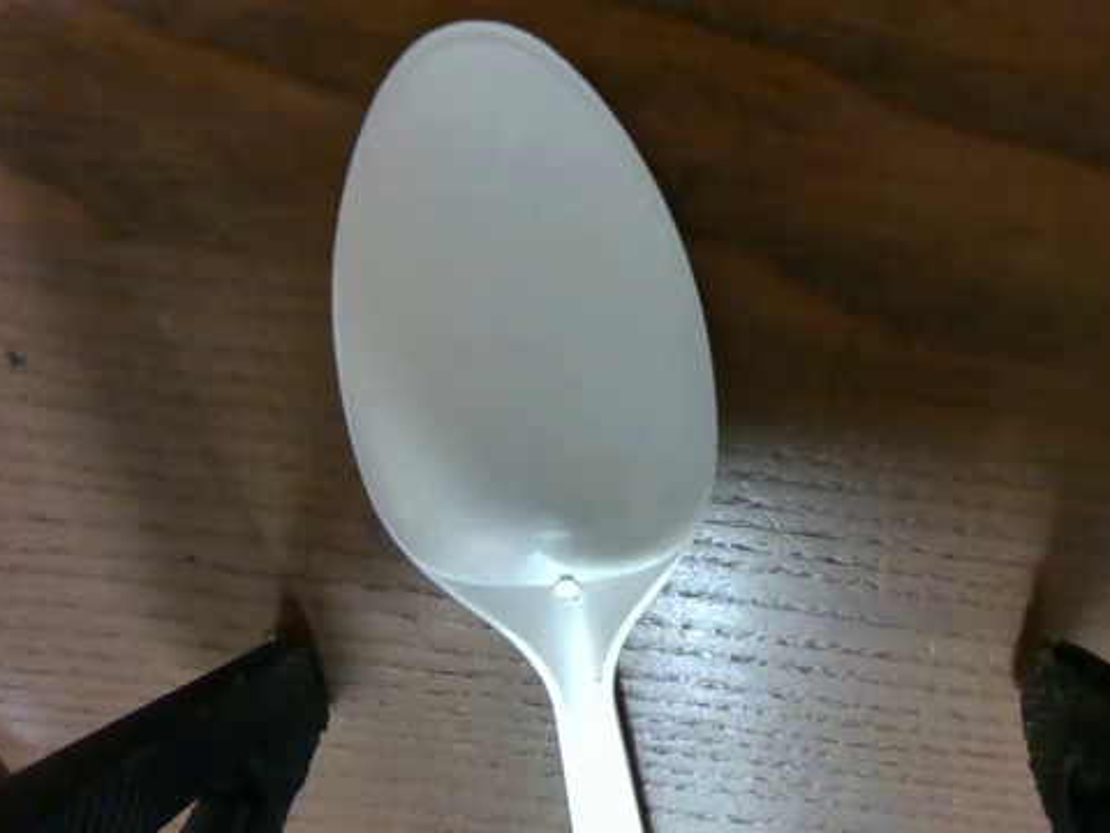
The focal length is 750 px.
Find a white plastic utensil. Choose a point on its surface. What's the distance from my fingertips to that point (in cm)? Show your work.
Where the fingertips would meet: at (654, 685), depth: about 9.5 cm
White plastic utensil: at (526, 371), depth: about 7.6 cm
Forward = object depth - fingertip depth = 7.6 - 9.5 = -1.9 cm
Right of the fingertips: about -1.3 cm
Down from the fingertips: about -3.9 cm
Straight-line distance = sqrt(forward^2 + right^2 + down^2) = sqrt((-1.9)^2 + (-1.3)^2 + (-3.9)^2) = 4.5 cm
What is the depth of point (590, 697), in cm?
9.6
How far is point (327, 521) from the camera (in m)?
0.085
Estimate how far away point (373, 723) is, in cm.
9.9
